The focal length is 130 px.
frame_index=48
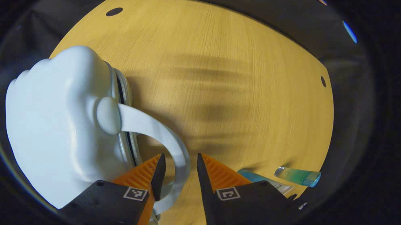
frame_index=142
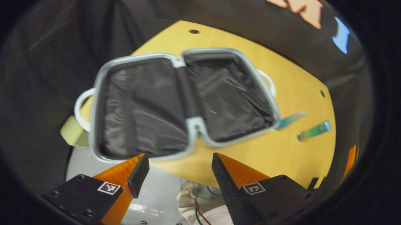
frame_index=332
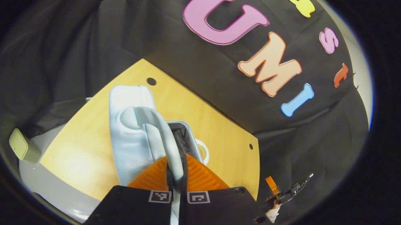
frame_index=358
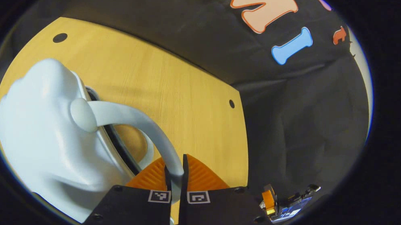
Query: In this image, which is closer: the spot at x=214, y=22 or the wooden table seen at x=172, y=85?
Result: spot at x=214, y=22
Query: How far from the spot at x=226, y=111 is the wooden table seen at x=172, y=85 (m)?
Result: 0.318
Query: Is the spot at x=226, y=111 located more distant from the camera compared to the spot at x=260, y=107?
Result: No.
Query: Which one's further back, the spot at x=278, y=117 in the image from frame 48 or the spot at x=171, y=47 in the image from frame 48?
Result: spot at x=278, y=117 in the image from frame 48
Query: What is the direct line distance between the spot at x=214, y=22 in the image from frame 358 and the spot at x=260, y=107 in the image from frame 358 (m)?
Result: 0.663
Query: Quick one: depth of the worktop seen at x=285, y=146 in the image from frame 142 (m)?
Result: 0.346
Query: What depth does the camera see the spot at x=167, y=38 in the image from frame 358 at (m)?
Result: 0.379
